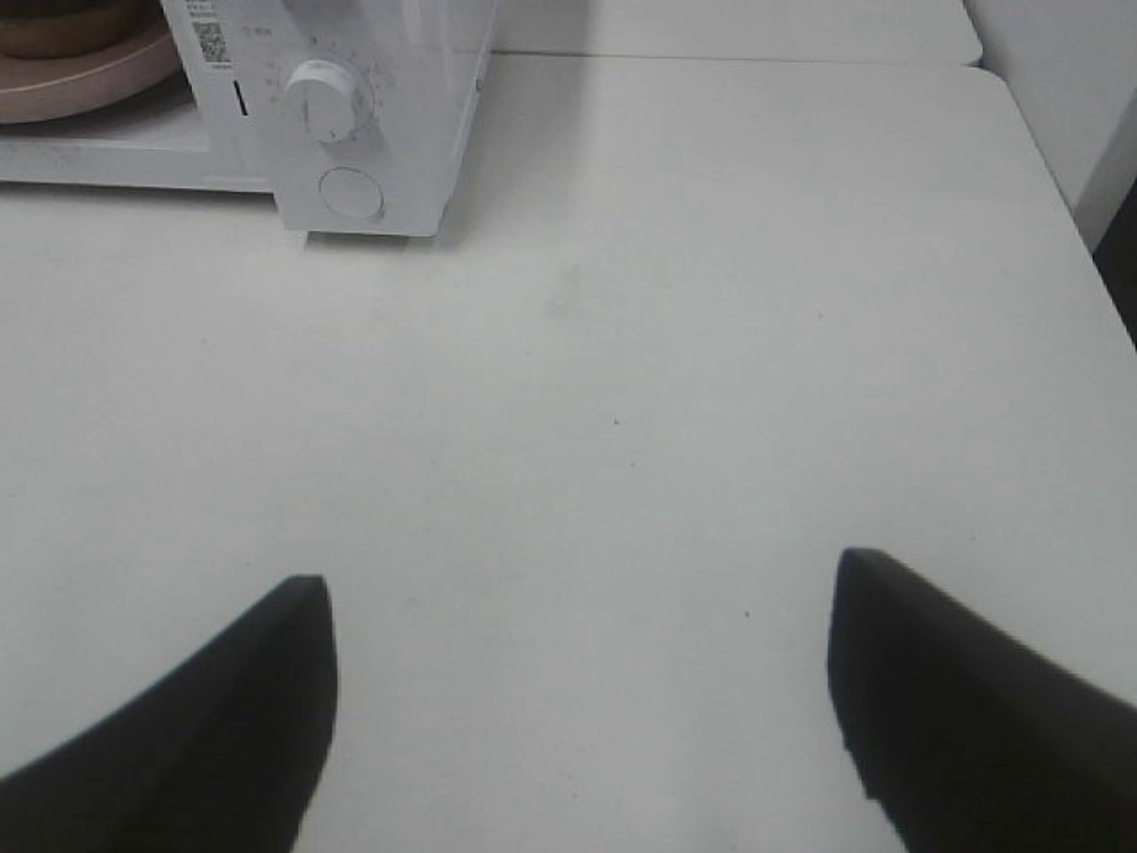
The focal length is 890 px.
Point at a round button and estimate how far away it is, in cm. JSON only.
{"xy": [349, 191], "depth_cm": 49.5}
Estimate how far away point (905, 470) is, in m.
0.423
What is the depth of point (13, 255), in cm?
52.4
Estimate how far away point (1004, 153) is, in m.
0.596
